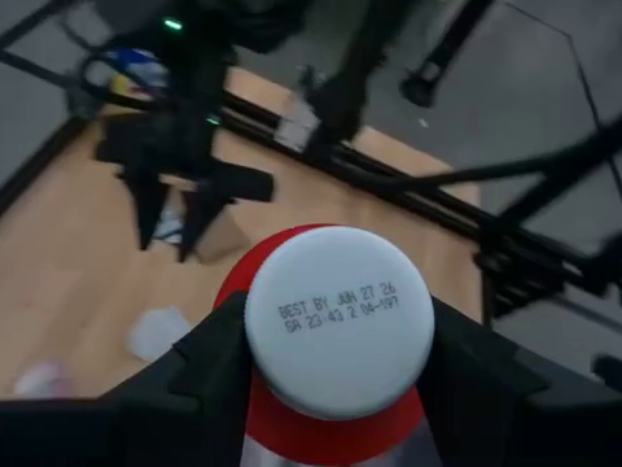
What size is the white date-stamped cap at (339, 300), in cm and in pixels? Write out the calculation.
True size ≈ 3.7 cm
Opposite edges: (339, 227), (339, 419)
Apparent size = 419 - 227 = 192 px
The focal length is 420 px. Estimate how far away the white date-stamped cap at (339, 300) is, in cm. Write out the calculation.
Distance = focal length * true size / apparent size = 420 * 3.7 / 192 = 8.1 cm
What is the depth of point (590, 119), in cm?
337.3
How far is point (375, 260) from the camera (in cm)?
8.5
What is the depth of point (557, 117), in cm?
320.0
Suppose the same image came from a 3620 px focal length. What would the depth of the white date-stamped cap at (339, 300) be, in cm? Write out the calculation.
Distance = focal length * true size / apparent size = 3620 * 3.7 / 192 = 69.8 cm
